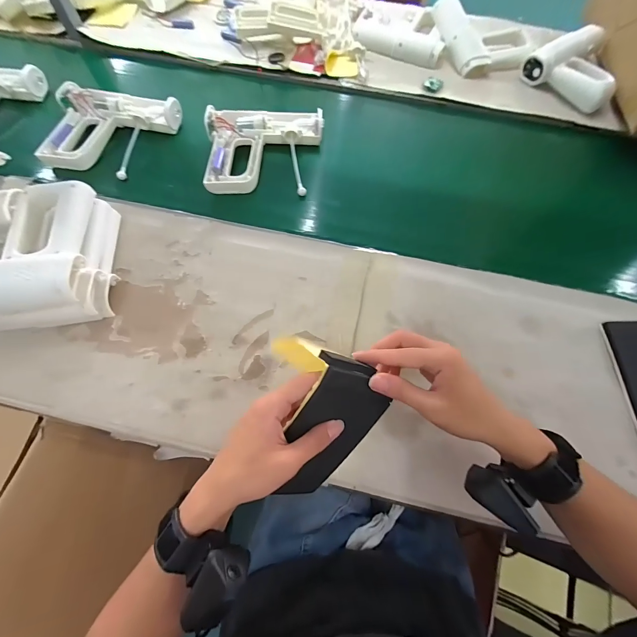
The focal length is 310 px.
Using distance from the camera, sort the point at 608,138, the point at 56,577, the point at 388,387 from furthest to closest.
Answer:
the point at 608,138
the point at 56,577
the point at 388,387

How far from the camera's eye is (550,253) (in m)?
0.992

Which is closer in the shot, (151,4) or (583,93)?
(583,93)

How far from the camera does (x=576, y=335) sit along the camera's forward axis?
0.453m

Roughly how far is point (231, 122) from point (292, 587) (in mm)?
756

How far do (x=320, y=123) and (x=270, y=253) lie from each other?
0.931 ft

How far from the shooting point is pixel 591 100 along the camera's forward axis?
60.7 centimetres

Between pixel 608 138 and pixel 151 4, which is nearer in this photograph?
pixel 608 138

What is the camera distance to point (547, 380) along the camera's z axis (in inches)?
17.15

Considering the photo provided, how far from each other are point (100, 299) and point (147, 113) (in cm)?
39.0

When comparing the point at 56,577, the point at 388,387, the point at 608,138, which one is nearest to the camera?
the point at 388,387

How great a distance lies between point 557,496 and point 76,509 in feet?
1.853

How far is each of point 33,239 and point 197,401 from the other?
0.319 meters

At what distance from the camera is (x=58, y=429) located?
410 mm

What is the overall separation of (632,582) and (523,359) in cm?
24.3

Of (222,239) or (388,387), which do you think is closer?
(388,387)

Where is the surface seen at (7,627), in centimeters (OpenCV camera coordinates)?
(-36.1, 35.8, 36.0)

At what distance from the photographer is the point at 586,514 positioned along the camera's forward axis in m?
0.304

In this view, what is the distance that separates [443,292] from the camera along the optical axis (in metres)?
0.453

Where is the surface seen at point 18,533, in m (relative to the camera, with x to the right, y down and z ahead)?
(-0.362, 0.260, 0.374)

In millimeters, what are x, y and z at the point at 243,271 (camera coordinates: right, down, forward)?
(-115, -72, 479)

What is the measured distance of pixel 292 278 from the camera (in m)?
0.478

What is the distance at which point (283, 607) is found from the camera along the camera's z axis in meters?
0.386
